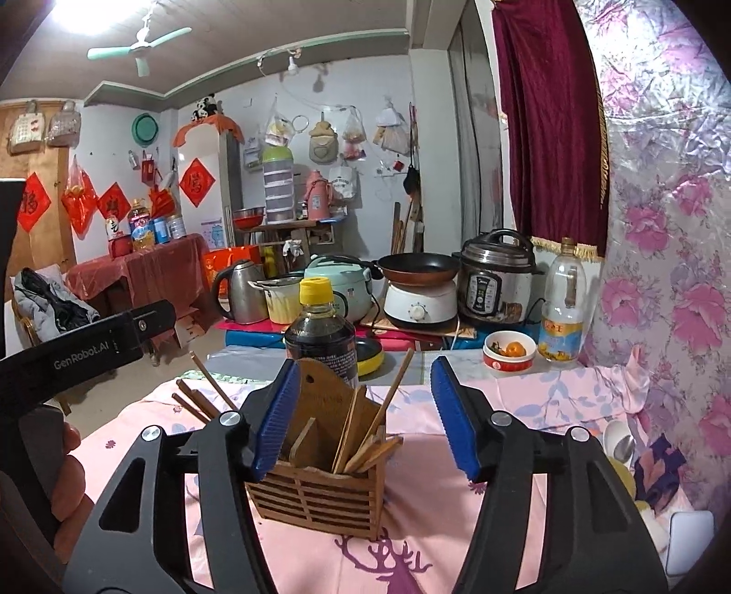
Measured from the camera, the spot at 476,363 is 58.2 centimeters away.
Relative to the holder at 320,494, the small red-and-white bowl at 510,354 is further back by 32.8 centimeters.
Ranking the spot at 176,118 and the yellow cap at 316,291 by depth, the farther comes out as the spot at 176,118.
The photo places the spot at 337,343 at a depth of 26.5 centimeters.
